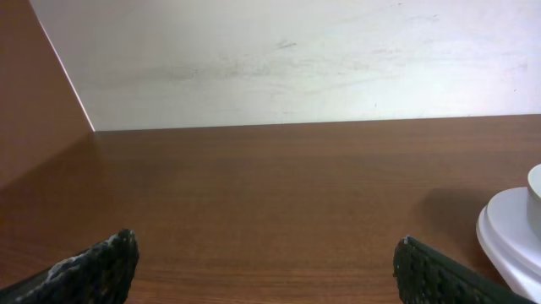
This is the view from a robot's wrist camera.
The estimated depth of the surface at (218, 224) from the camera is 36 cm.
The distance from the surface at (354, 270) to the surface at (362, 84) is 41 cm.
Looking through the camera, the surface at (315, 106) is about 61 cm away.
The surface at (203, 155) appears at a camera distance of 54 cm.
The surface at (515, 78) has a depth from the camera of 53 cm.
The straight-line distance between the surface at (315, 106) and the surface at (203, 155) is 26 cm.
